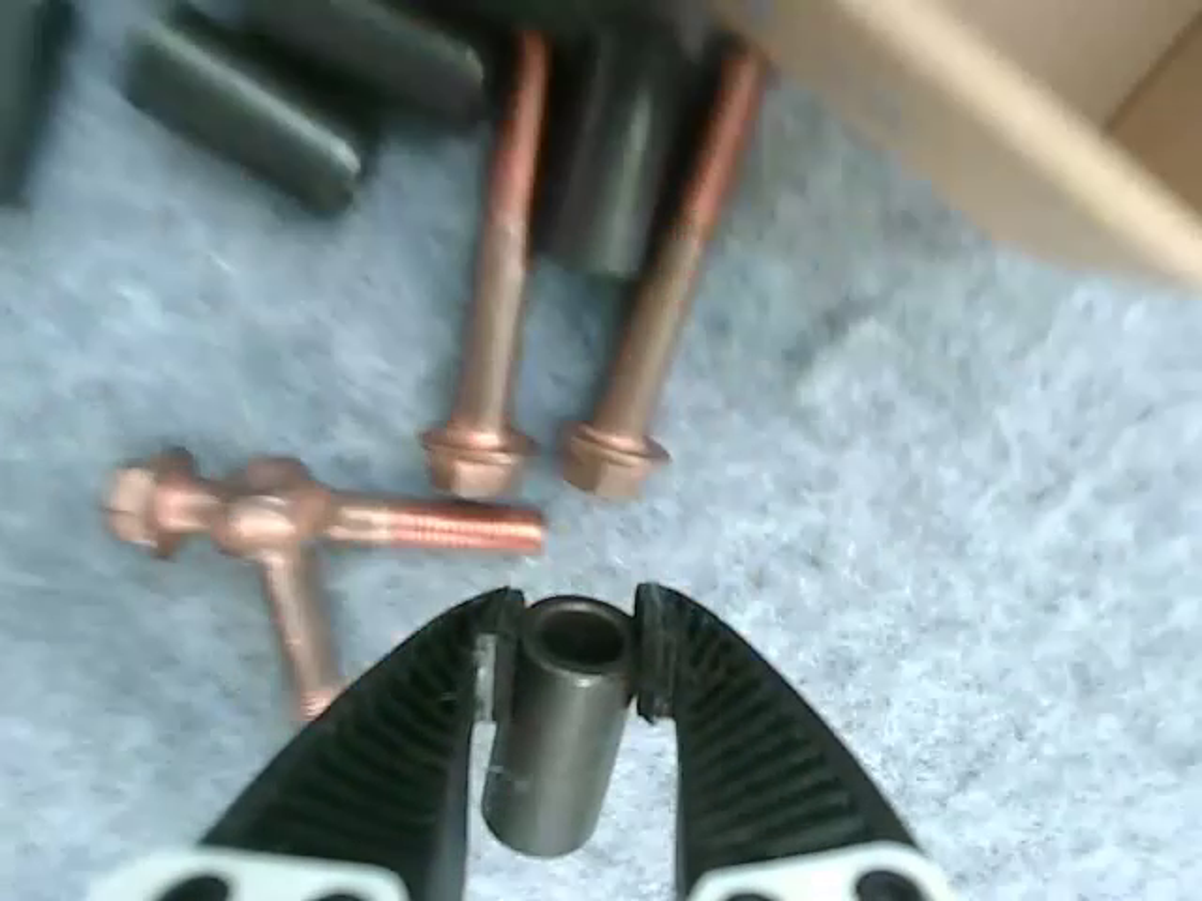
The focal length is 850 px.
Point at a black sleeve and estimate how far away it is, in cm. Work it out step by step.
Location: (554, 753)
Edges: (494, 716), (619, 737)
Apparent size = √((619 − 494)² + (737 − 716)²) = 127 px
Actual size ≈ 1.8 cm
Depth = focal length × actual size / apparent size = 850 × 1.8 / 127 = 12.0 cm
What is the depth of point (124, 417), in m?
0.152
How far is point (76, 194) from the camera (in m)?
0.140
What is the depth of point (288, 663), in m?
0.158
